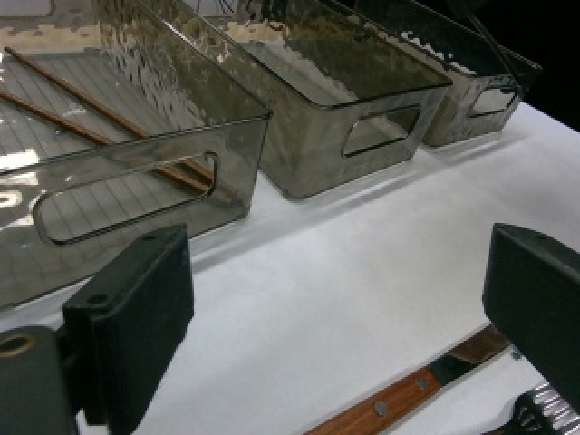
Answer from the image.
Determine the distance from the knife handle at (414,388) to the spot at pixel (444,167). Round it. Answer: 24 centimetres
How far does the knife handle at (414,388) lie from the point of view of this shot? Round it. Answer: 19 centimetres
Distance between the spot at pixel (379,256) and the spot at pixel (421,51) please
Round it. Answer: 21 centimetres
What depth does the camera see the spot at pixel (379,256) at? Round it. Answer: 26 centimetres
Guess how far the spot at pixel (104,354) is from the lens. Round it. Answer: 6 centimetres
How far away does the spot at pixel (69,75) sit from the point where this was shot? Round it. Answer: 34 centimetres
